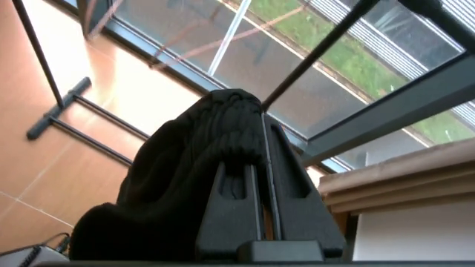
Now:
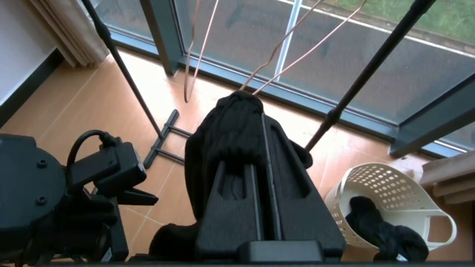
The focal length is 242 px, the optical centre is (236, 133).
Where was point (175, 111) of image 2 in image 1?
[86, 79]
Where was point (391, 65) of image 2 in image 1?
[312, 84]
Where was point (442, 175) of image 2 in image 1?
[332, 187]
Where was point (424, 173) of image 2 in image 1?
[320, 184]
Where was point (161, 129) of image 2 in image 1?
[63, 96]
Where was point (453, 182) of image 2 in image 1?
[339, 194]
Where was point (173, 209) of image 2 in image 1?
[59, 194]
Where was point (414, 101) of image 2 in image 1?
[323, 121]
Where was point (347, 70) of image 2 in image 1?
[276, 79]
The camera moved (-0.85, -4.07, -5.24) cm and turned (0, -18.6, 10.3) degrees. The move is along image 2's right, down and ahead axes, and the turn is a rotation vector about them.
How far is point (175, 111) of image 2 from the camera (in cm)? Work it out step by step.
In image 1: (86, 79)
Lens distortion: small
Without the rotation = (86, 79) rotated by (0, 18.6, -10.3) degrees = (173, 104)
Shift in y = 104 − 111 = -7 px, too small to triangulate
Depth by eye ≈ 148.0 cm
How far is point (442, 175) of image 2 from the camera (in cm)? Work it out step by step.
In image 1: (332, 187)
Lens distortion: small
Without the rotation = (332, 187) rotated by (0, 18.6, -10.3) degrees = (451, 169)
Shift in x = 451 − 442 = 9 px, too small to triangulate
Depth by eye ≈ 119.7 cm
